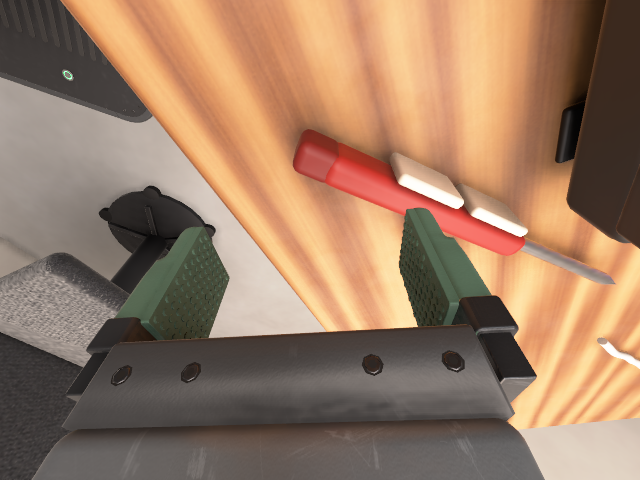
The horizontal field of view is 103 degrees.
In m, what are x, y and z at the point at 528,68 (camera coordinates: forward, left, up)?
(0.150, -0.123, 0.101)

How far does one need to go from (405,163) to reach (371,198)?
0.108ft

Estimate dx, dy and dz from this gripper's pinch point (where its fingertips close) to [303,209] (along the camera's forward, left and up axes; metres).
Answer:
(0.084, 0.008, 0.029)

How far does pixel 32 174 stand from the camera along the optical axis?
0.996 metres

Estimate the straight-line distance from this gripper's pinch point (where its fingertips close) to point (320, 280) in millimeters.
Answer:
148

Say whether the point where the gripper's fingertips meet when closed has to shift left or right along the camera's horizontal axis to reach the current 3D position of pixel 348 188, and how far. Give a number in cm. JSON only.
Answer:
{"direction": "right", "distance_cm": 2.5}

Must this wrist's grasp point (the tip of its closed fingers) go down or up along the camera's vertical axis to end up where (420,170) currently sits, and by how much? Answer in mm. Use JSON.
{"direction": "up", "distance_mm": 51}

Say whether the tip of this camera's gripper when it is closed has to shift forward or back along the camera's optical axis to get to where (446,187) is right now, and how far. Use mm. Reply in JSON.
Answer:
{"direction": "forward", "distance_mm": 40}

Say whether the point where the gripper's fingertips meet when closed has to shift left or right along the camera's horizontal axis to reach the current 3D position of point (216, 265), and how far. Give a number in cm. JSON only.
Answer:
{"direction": "left", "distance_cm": 4.6}

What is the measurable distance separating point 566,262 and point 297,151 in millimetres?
248

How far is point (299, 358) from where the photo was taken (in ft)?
0.201

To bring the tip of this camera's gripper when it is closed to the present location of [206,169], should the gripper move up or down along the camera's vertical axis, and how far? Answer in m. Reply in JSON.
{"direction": "up", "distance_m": 0.057}

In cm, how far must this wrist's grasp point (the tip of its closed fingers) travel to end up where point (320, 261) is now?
12.5

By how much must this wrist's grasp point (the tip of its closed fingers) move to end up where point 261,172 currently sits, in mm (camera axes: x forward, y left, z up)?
(62, 38, 55)

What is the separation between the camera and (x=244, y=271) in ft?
4.428

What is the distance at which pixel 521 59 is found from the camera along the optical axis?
0.484 feet

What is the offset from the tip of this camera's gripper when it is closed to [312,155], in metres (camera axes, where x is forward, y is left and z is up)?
(0.020, -0.002, 0.054)

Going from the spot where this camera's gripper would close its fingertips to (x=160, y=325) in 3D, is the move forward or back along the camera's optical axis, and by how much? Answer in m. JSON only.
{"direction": "back", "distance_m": 0.043}

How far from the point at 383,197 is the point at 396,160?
2.8 cm

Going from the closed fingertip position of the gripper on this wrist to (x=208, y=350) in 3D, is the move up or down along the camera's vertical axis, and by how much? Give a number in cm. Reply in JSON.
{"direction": "down", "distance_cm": 2.5}
